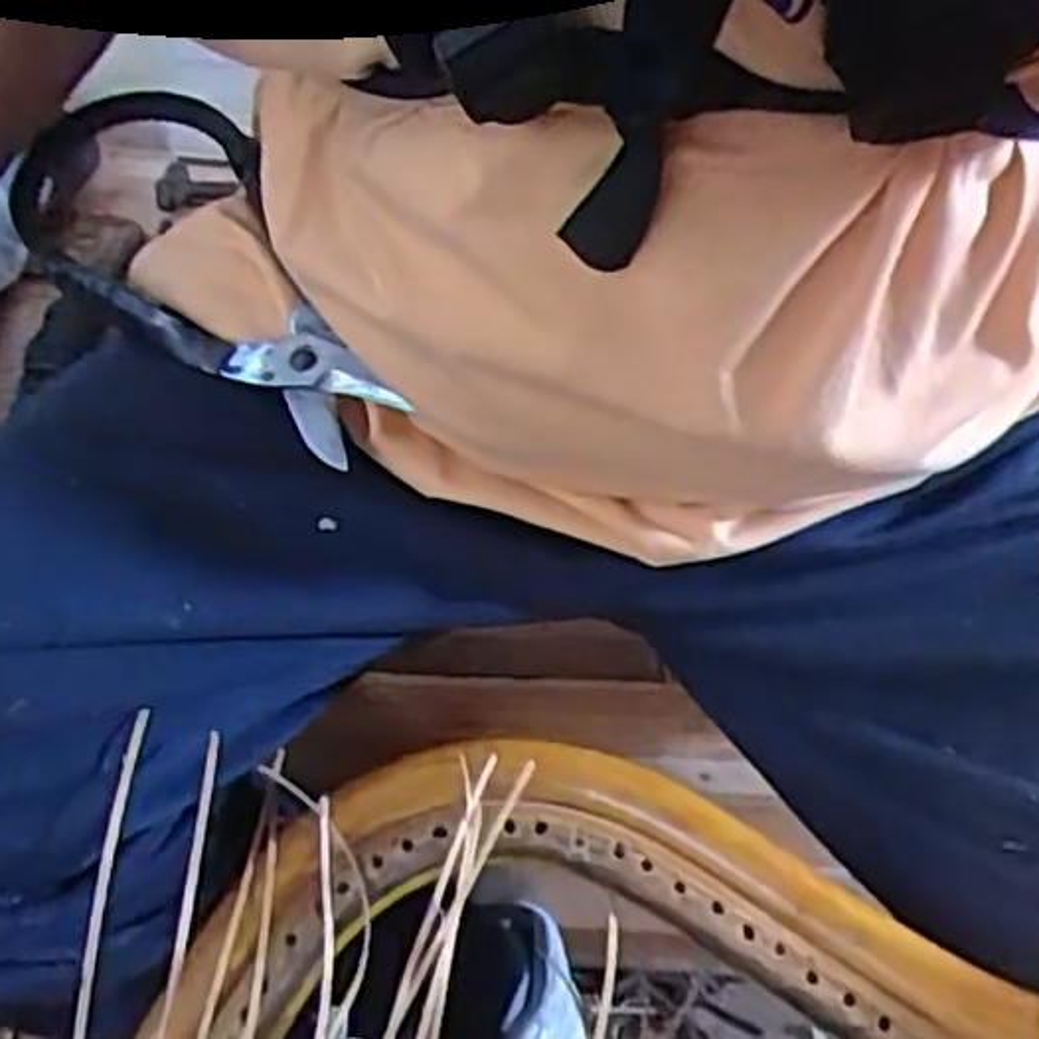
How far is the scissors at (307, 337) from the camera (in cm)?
44.0
